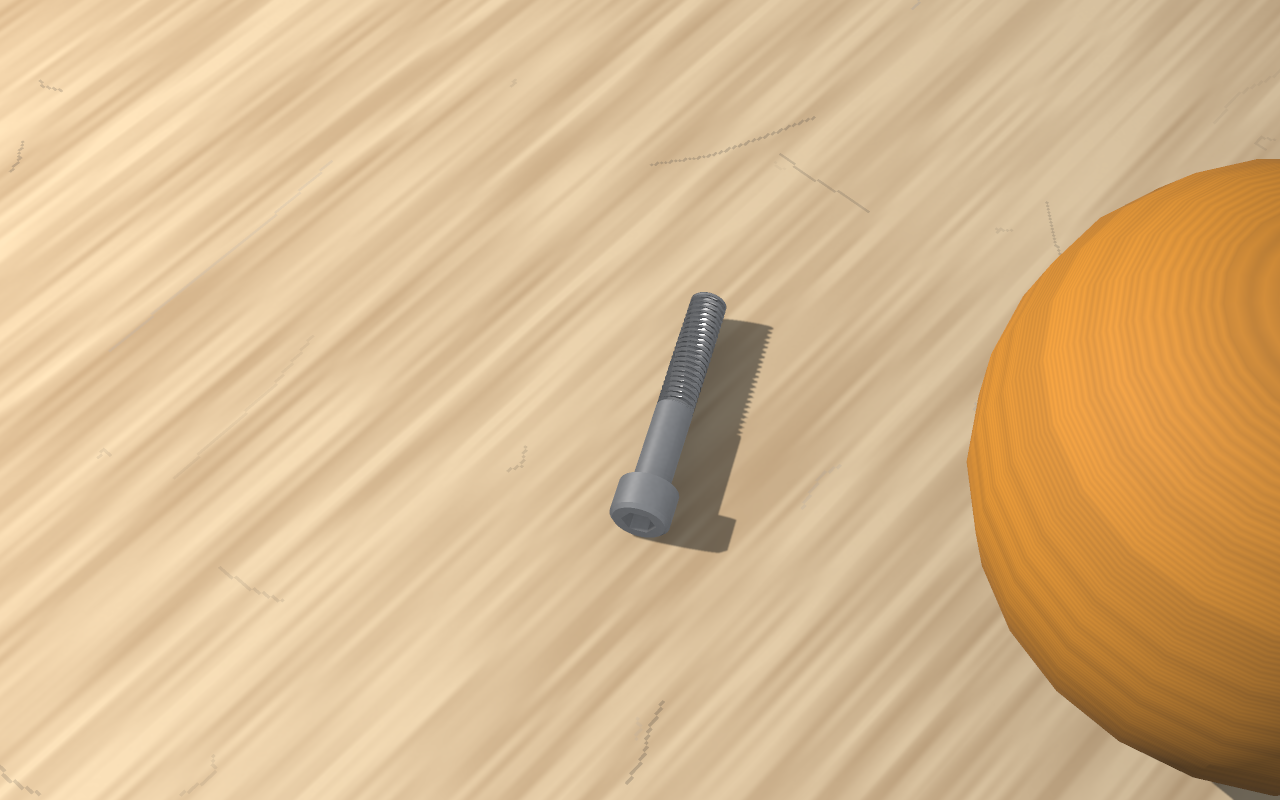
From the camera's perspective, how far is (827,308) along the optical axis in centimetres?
34.0

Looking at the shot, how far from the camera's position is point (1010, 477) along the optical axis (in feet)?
0.875

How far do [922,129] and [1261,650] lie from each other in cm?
13.9

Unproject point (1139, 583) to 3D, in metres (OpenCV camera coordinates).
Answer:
(0.059, 0.022, 0.251)

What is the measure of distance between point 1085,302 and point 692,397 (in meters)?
0.077

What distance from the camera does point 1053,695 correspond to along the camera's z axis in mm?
305

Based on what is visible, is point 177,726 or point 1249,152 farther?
point 1249,152

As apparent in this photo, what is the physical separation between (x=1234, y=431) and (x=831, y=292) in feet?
0.350

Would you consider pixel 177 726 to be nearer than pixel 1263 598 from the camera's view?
No

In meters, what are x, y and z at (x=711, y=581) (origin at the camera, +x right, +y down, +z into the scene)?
(0.011, 0.027, 0.313)

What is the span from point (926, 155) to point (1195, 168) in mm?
45

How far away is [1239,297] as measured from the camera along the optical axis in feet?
0.824

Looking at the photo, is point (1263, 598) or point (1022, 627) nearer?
point (1263, 598)

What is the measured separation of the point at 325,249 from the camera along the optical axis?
34.4 cm

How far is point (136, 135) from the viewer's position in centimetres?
35.5

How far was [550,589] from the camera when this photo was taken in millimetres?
312

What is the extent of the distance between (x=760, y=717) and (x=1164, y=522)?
76 mm

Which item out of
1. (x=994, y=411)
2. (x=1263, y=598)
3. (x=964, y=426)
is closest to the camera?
(x=1263, y=598)

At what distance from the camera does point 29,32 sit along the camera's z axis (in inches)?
14.45

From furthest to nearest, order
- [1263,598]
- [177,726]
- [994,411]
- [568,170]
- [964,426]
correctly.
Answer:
[568,170], [964,426], [177,726], [994,411], [1263,598]

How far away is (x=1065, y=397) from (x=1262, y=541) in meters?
0.030

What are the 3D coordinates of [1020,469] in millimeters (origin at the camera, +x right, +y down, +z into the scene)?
(47, 9, 264)

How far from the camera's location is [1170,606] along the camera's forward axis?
0.819ft
